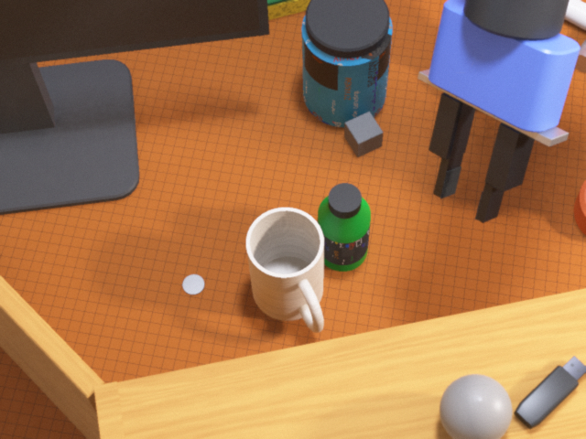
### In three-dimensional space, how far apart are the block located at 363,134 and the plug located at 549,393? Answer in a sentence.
The distance from the block located at 363,134 to the plug located at 549,393 is 0.49 m.

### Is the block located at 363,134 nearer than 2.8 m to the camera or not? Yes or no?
yes

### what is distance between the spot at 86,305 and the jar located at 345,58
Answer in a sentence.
The distance separating the spot at 86,305 and the jar located at 345,58 is roughly 0.34 m.

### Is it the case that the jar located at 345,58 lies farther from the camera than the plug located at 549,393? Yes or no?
yes

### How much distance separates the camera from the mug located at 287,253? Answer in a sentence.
The mug located at 287,253 has a depth from the camera of 1.08 m.

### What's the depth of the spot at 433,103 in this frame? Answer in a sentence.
In camera coordinates, the spot at 433,103 has a depth of 1.17 m.

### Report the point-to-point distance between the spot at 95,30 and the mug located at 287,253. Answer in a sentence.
The direct distance between the spot at 95,30 and the mug located at 287,253 works out to 0.28 m.

